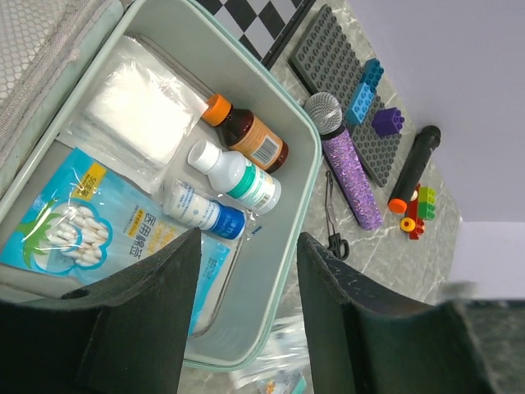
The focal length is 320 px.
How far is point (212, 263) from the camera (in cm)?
33.2
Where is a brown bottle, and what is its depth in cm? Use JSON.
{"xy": [243, 133], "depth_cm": 32.5}
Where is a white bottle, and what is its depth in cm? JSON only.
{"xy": [232, 174], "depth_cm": 31.2}
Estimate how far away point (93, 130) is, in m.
0.255
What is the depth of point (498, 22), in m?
0.489
